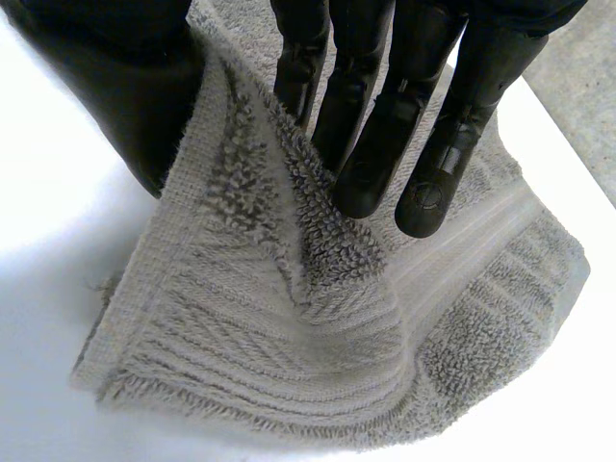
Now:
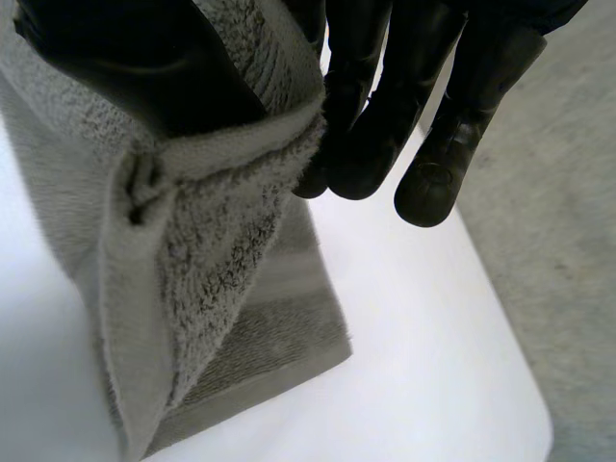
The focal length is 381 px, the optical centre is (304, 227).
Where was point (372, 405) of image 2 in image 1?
out of view
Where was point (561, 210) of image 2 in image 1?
out of view
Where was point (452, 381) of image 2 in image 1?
out of view
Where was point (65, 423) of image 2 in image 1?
out of view
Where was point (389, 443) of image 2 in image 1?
out of view
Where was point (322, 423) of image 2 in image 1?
out of view
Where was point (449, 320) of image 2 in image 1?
out of view
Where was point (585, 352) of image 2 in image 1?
out of view
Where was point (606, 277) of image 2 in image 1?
out of view
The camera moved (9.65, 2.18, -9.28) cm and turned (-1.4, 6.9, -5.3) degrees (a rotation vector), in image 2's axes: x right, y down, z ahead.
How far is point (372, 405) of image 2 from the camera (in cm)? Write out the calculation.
Same point in image 1: out of view, so can't triangulate
Estimated depth ≈ 34.2 cm
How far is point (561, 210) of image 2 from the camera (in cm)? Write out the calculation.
Same point in image 1: out of view, so can't triangulate
Estimated depth ≈ 56.4 cm
